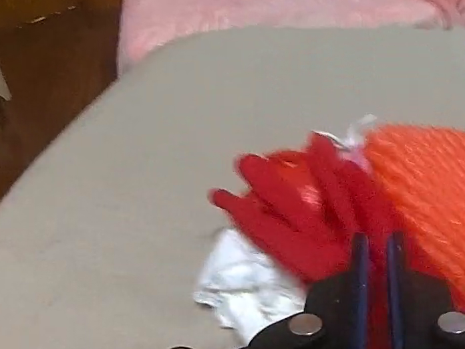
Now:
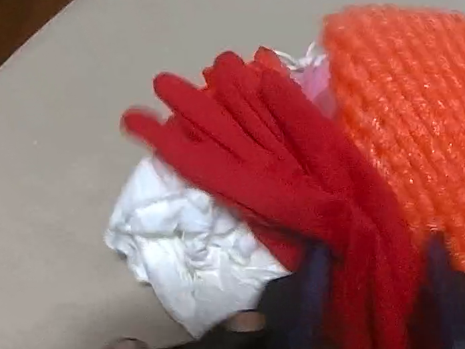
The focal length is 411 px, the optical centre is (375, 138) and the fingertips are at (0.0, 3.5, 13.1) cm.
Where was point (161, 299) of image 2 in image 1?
[241, 339]
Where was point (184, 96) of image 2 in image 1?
[258, 180]
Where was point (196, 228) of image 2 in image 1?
[270, 284]
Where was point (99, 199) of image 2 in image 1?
[177, 259]
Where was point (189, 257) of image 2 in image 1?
[264, 306]
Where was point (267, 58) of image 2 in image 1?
[321, 142]
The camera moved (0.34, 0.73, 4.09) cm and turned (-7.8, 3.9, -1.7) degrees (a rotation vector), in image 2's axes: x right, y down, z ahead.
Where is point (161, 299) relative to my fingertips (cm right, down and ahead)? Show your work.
Match in image 1: (241, 339)
Lens distortion: too large to triangulate
Depth ≈ 11.8 cm
Right of the camera ≈ -7.3 cm
Down from the camera ≈ 5.5 cm
Offset = (right, down, depth) - fingertips = (-7.3, 5.5, 11.8) - (0.0, 3.5, 13.1) = (-7.3, 2.0, -1.3) cm
Would the fingertips close on that exact spot? no
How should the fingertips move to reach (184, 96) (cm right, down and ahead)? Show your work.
Match in image 1: (258, 180)
Lens distortion: too large to triangulate
Depth ≈ 13.2 cm
Right of the camera ≈ -6.7 cm
Down from the camera ≈ -1.5 cm
Offset = (right, down, depth) - fingertips = (-6.7, -1.5, 13.2) - (0.0, 3.5, 13.1) = (-6.7, -5.0, 0.1) cm
Would the fingertips close on that exact spot? no
